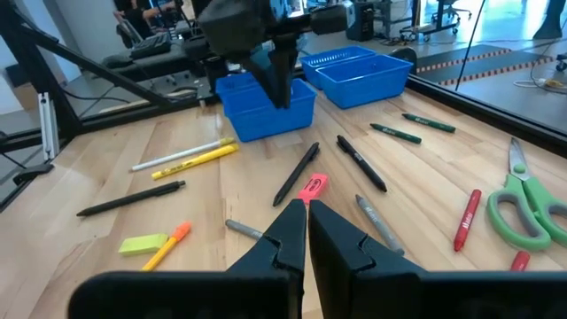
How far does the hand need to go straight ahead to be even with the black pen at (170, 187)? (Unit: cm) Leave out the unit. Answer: 26
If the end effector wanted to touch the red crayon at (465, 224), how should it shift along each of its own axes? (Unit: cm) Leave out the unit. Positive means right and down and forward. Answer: (16, 9, 13)
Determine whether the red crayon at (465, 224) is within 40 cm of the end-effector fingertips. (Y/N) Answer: Y.
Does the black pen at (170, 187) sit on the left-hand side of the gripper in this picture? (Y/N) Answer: Y.
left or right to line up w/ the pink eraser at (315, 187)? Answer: right
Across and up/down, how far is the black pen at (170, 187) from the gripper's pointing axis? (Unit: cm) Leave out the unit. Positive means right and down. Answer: (-16, 12)
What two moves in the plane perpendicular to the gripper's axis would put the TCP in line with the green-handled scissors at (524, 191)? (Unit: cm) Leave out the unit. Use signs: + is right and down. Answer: (23, 7)
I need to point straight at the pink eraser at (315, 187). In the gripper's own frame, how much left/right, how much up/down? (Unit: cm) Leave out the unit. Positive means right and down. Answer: (3, 9)
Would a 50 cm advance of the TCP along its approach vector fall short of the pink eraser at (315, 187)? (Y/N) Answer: N.
